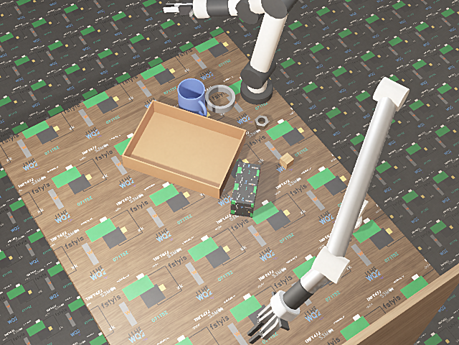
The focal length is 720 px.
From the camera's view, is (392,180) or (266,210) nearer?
(266,210)

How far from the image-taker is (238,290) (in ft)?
6.416

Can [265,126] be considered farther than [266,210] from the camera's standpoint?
Yes

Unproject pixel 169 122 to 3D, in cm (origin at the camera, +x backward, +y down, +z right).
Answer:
(-224.0, -15.5, -18.7)

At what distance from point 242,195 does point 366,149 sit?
593mm

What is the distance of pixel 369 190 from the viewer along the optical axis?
2.919 metres

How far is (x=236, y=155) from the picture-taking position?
7.023 ft

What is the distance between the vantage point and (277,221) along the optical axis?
2068 millimetres

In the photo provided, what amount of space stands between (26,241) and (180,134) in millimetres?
917

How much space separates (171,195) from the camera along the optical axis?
6.910ft

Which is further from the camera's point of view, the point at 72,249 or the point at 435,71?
the point at 435,71

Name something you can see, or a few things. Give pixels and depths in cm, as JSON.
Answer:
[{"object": "box", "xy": [245, 190], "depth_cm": 203.2}, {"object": "block", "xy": [286, 161], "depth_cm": 214.2}]

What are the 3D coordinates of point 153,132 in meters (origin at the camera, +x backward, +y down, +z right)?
(-2.219, -0.123, -0.236)

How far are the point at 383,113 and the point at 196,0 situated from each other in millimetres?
877

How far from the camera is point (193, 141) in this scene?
2.204m

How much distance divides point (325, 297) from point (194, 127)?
0.665 meters

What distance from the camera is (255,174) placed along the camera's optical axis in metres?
2.060

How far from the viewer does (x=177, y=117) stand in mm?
2239
